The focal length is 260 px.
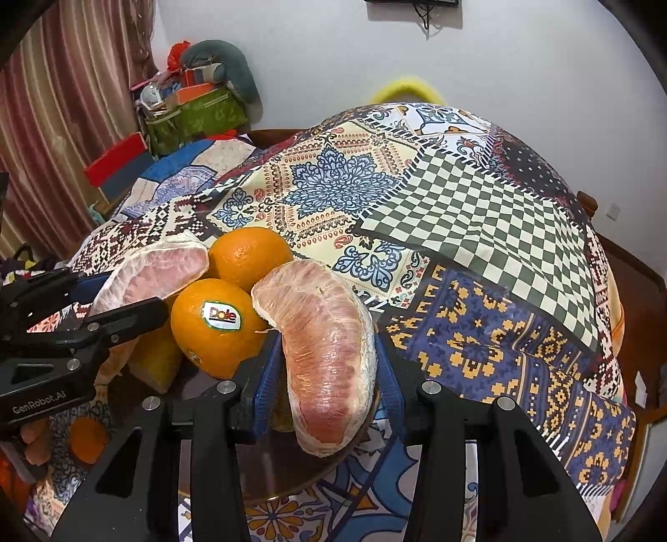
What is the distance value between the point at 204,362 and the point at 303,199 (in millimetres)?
214

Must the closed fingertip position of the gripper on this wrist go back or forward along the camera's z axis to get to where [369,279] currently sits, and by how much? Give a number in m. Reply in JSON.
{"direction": "forward", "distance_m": 0.073}

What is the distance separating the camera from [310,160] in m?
0.30

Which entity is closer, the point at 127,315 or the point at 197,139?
the point at 127,315

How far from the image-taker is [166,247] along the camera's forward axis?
0.468 feet

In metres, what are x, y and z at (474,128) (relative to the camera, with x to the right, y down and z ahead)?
(0.237, -0.236, 0.312)

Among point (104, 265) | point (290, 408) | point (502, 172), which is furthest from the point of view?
point (502, 172)

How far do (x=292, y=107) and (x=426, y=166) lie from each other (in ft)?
4.27

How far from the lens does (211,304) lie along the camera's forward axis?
0.393 ft

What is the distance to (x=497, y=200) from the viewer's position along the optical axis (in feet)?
0.80

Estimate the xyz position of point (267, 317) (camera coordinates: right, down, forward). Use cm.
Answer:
(-3.0, 2.1, 12.7)

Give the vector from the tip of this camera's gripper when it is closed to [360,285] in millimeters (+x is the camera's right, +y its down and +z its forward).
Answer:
(26, -29, 74)

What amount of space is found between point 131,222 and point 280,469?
31.9 centimetres

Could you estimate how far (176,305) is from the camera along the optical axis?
0.13 m

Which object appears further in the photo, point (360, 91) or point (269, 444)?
point (360, 91)

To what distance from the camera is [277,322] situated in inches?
4.81

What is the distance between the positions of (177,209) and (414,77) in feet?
3.79

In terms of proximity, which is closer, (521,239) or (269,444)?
(269,444)

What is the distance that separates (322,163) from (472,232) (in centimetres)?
19.9

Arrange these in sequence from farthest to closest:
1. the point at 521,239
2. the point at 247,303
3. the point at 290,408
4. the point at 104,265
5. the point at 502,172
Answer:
the point at 502,172, the point at 104,265, the point at 521,239, the point at 247,303, the point at 290,408

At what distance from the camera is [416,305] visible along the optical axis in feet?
0.61

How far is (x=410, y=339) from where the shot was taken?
0.522 ft

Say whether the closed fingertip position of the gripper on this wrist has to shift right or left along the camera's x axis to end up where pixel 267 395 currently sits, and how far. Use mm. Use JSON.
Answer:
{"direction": "left", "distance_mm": 22}

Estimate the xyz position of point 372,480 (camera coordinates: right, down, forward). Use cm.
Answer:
(2.4, 10.5, 10.0)

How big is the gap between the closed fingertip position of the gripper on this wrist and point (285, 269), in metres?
0.05

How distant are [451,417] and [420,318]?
117 millimetres

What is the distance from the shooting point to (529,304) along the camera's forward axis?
0.526ft
